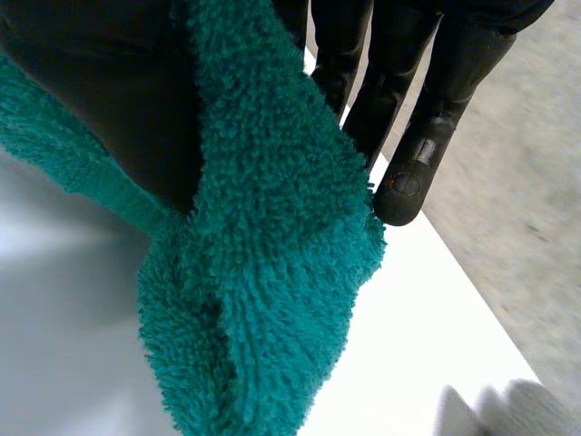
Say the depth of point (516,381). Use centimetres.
approximately 30.2 centimetres
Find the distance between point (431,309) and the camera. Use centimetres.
approximately 34.9 centimetres
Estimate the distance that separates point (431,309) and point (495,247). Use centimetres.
approximately 22.7 centimetres
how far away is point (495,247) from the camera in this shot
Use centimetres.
approximately 50.8 centimetres
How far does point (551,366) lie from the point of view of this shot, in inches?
approximately 19.3 inches
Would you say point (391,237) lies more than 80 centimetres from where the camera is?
no
